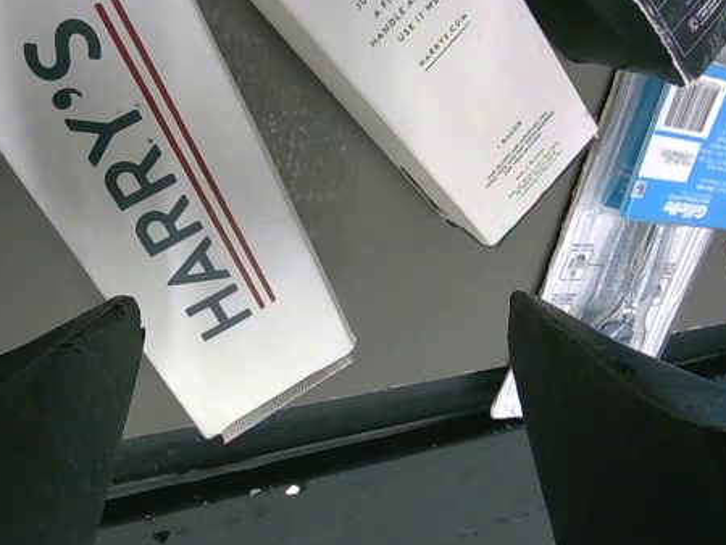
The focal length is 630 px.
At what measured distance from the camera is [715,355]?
1.388ft

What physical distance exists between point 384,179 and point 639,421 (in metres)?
0.15

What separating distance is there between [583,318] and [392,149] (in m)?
0.16

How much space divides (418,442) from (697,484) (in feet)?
0.79

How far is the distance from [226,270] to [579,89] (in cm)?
16.7

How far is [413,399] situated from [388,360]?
3.9 centimetres

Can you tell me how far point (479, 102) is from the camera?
194 mm

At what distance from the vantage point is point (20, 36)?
129 millimetres

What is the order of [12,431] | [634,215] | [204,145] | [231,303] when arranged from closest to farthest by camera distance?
[12,431] → [204,145] → [231,303] → [634,215]

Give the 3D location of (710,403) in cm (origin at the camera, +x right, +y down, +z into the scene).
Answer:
(4.5, 1.7, 8.6)

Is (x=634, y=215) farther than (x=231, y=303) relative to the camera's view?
Yes

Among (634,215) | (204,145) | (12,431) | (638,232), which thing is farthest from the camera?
(638,232)

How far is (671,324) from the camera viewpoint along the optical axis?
0.36 m

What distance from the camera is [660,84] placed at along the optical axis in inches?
10.00

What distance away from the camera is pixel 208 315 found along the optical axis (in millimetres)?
181

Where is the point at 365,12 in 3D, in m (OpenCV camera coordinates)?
(0.001, -0.069, 0.163)

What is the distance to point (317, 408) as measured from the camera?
277mm

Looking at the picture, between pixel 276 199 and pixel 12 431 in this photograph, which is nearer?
pixel 12 431

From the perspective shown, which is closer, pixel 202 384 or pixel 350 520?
pixel 202 384

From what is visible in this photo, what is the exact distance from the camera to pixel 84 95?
14.0cm

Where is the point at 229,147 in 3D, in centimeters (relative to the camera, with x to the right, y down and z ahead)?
(-3.5, -3.3, 16.2)

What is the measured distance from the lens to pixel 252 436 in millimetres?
269

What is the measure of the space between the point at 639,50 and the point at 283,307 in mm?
140
